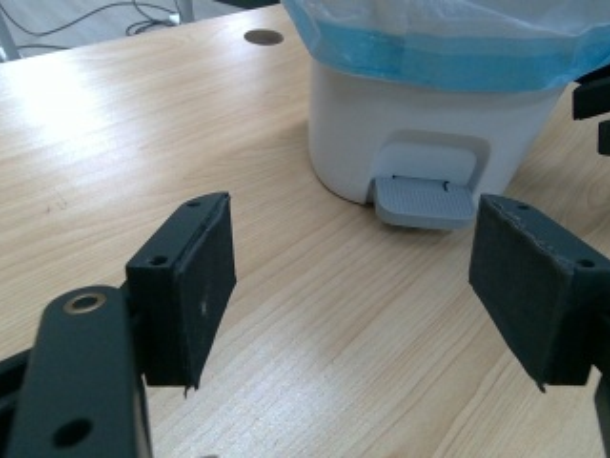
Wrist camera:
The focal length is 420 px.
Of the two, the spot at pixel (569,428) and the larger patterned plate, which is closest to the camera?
I can't see the larger patterned plate here.
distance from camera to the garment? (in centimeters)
I don't see any garment in this image.
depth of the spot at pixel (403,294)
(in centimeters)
In this image, the depth of the spot at pixel (403,294) is roughly 26 cm.
